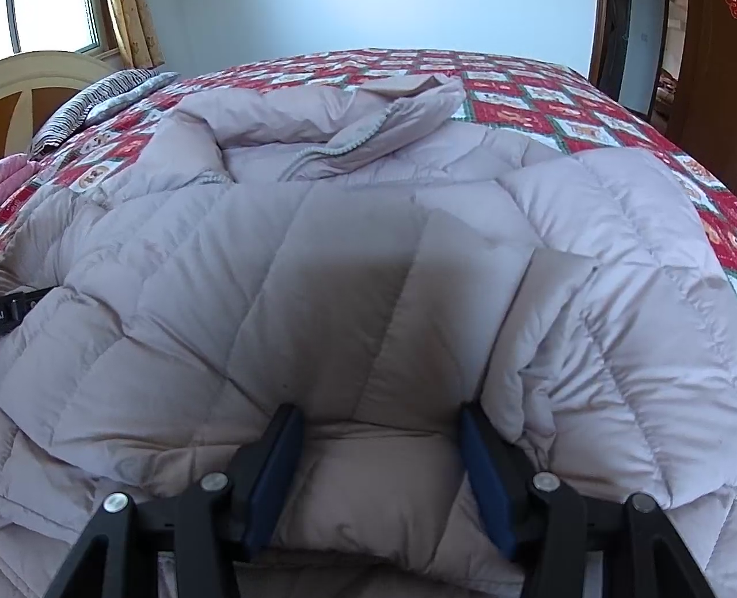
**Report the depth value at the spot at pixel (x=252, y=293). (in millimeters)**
Estimated at 115 mm.

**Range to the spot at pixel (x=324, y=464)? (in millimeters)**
That's 93 mm.

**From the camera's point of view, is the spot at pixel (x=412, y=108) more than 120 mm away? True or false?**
True

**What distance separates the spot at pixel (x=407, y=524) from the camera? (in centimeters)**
Estimated at 7.7 cm.

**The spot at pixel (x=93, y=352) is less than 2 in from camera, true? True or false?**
False

